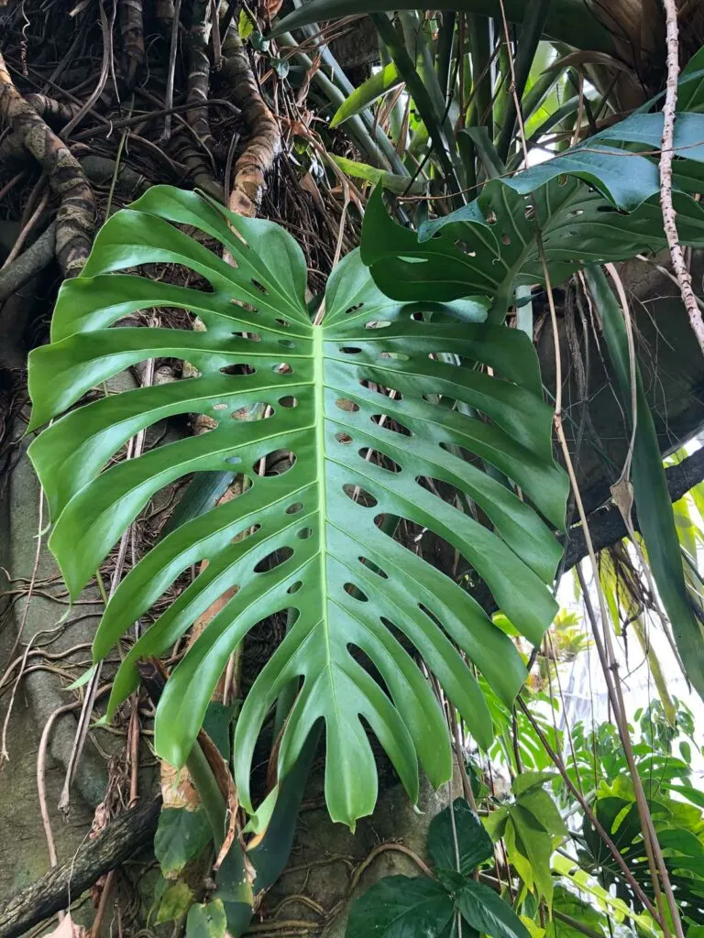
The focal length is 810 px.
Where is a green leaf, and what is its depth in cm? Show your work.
Position in the image: (307, 492)
Opposite edges: (110, 220), (485, 745)
Size in the image = √((485 - 110)² + (745 - 220)²) = 645 px
True size ≈ 68.0 cm
Depth = focal length · true size / size in the image = 810 · 68.0 / 645 = 85.4 cm
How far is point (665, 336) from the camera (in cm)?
110.9
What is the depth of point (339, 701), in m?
0.785
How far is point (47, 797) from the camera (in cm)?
108.2
